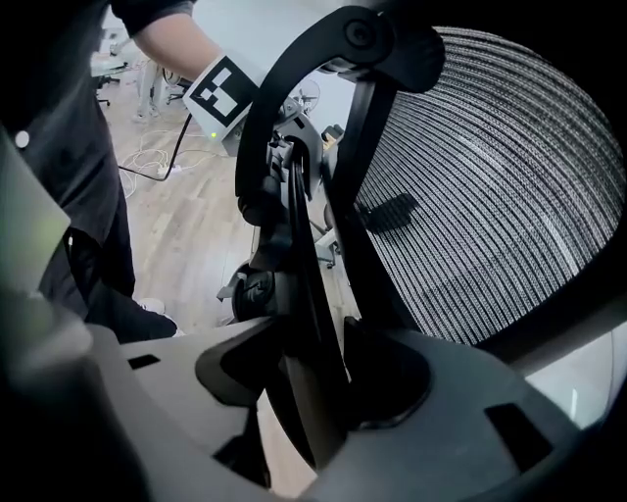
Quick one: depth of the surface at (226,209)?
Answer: 109.0 cm
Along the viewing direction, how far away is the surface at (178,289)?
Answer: 64.5 cm
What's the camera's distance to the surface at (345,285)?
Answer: 156.7 cm
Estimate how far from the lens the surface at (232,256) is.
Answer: 95.4 cm
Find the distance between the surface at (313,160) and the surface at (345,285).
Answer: 152.5 cm
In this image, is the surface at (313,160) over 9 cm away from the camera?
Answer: Yes
